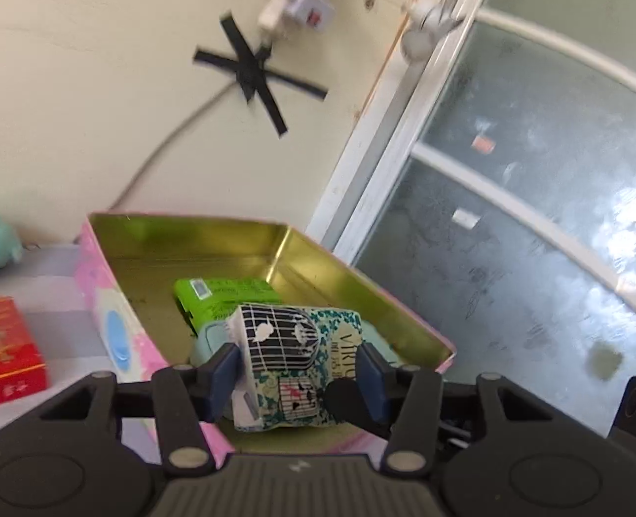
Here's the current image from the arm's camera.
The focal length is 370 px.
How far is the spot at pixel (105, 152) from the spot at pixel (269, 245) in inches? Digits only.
10.5
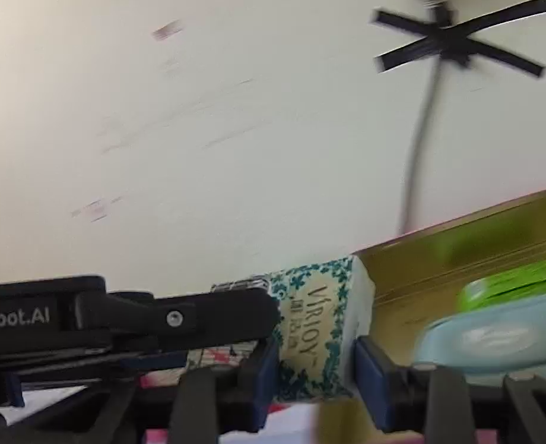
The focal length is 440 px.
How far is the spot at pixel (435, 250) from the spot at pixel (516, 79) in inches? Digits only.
8.8
